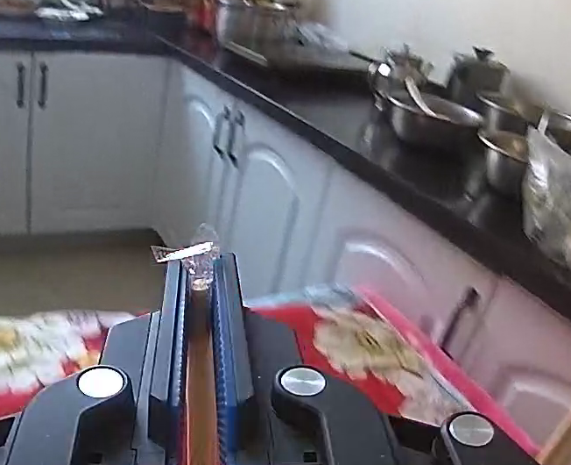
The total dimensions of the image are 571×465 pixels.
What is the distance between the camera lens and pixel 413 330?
29.18 inches

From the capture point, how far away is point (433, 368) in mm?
662

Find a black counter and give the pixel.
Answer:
(412, 154)

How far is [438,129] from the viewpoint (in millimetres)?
896

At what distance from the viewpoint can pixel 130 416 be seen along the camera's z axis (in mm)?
78

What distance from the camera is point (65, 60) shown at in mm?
1372

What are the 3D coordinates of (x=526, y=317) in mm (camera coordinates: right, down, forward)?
(308, 114, 634)

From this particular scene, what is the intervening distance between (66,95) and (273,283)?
0.82 m

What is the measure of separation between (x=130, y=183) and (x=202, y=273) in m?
1.65

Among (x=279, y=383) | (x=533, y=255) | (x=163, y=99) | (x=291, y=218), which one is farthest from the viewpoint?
(x=163, y=99)

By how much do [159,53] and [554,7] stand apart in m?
1.11

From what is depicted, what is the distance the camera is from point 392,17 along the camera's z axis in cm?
152.1

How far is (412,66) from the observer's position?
1095 mm

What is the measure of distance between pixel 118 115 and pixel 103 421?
158.1 centimetres

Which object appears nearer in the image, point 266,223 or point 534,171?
point 534,171

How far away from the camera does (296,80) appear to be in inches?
48.53

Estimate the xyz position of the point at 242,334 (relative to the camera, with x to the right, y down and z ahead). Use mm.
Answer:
(-7, 18, 92)

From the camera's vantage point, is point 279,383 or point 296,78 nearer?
point 279,383
